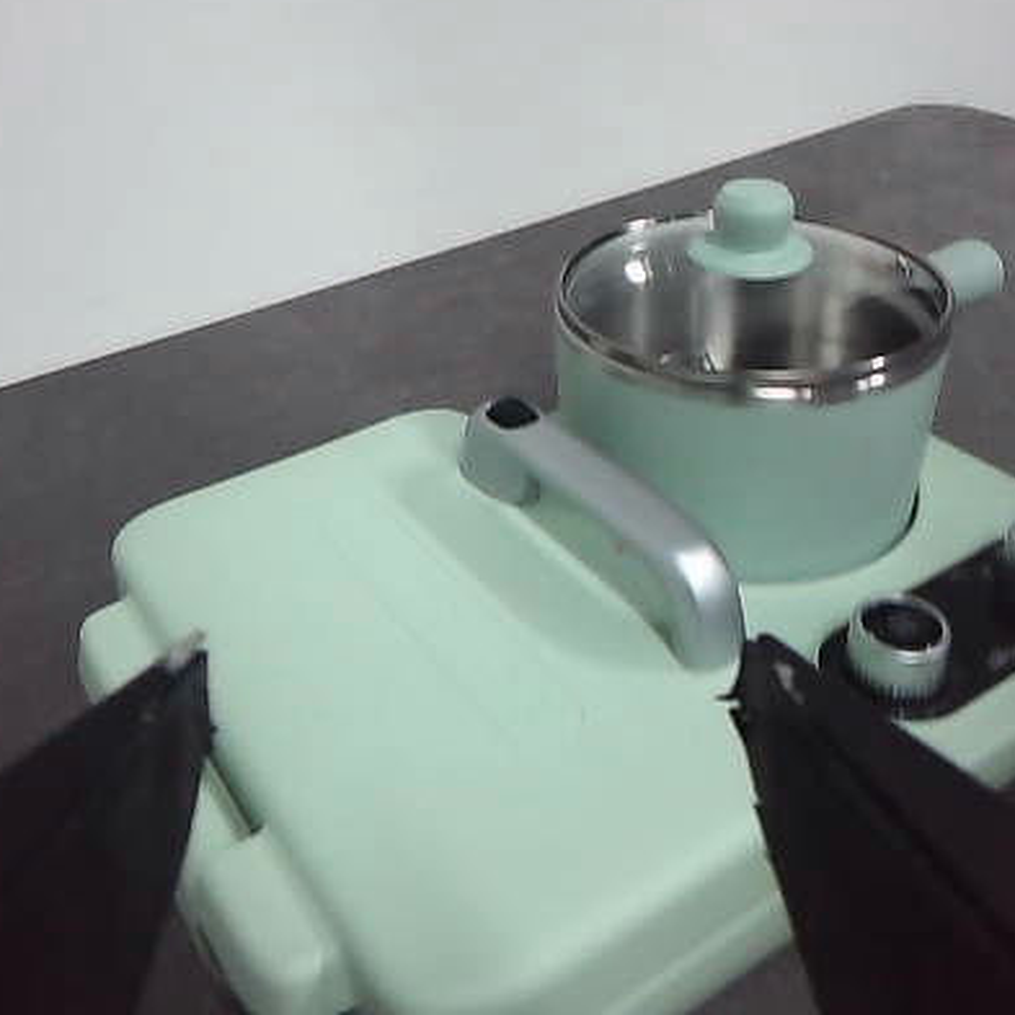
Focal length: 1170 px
Operator: Longest visible extent of the lid @ column 742, row 303?
Robot: 15.3 centimeters, roughly.
Operator: Which has the lower depth value, the knob @ column 897, row 634 or the lid @ column 742, row 303?
Robot: The knob, I think.
